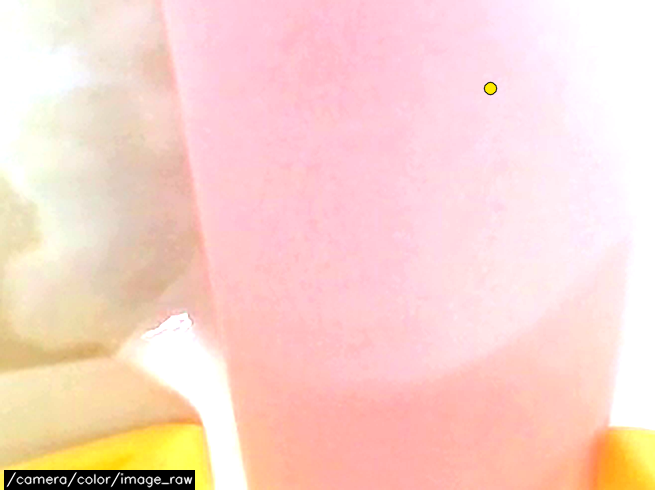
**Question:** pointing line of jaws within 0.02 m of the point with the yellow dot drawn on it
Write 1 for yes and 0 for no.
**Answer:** 0

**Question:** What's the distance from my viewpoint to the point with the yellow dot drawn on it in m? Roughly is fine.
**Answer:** 0.08

